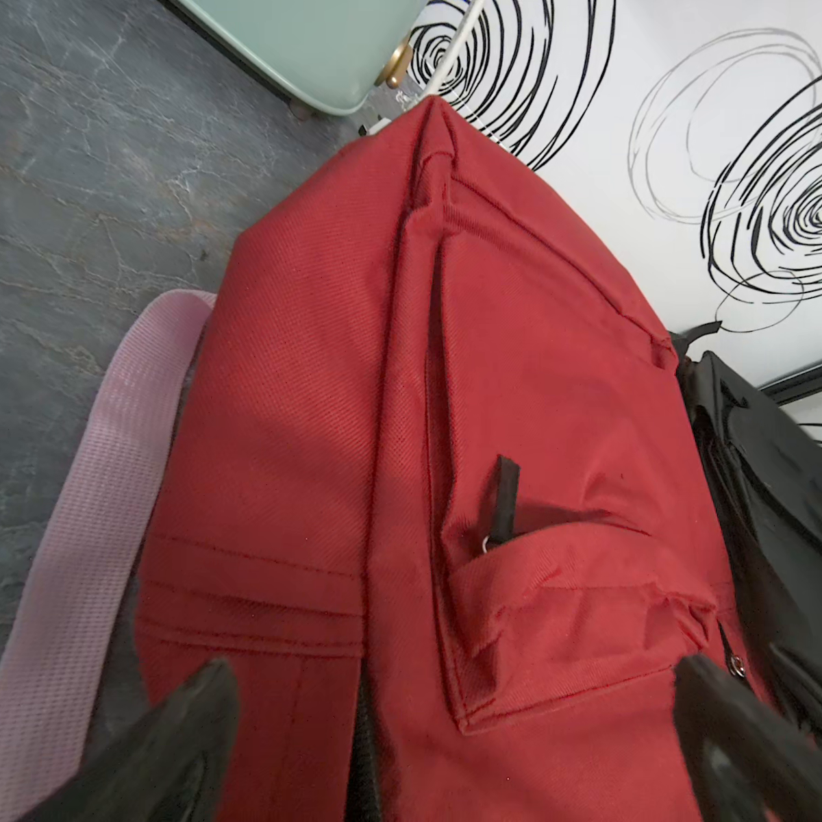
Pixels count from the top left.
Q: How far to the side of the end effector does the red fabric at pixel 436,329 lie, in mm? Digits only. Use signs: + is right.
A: -6
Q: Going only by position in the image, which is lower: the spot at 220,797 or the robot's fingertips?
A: the spot at 220,797
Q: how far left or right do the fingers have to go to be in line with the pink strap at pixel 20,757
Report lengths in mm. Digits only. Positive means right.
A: -115
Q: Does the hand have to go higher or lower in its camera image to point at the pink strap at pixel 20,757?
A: down
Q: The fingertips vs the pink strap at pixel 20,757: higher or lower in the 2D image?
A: higher
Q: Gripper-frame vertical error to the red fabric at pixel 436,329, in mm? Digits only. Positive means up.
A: +36
